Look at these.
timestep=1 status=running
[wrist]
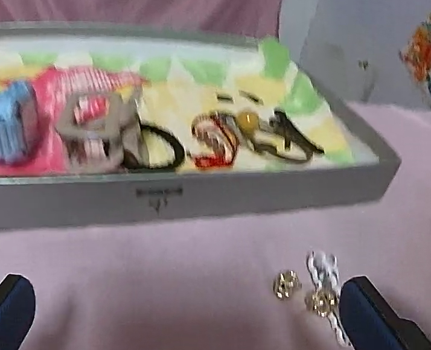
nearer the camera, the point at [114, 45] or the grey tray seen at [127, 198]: grey tray seen at [127, 198]
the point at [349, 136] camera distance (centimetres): 30.4
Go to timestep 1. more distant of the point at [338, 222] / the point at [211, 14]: point at [211, 14]
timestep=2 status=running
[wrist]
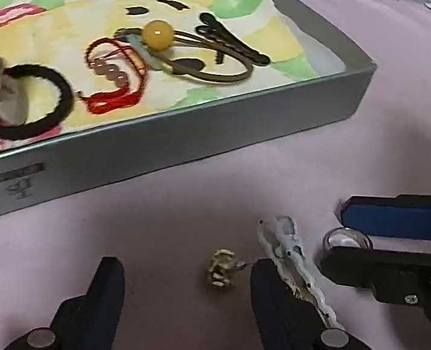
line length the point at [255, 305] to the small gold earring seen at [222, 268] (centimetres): 2.8
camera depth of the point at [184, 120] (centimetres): 13.4
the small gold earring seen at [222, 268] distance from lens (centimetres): 13.0
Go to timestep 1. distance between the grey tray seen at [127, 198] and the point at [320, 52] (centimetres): 152.5
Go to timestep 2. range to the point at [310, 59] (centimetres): 22.5
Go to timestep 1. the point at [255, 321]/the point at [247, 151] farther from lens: point at [247, 151]
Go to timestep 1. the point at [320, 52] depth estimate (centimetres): 151.0
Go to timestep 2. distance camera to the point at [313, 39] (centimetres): 22.1
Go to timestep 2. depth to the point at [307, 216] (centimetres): 15.8
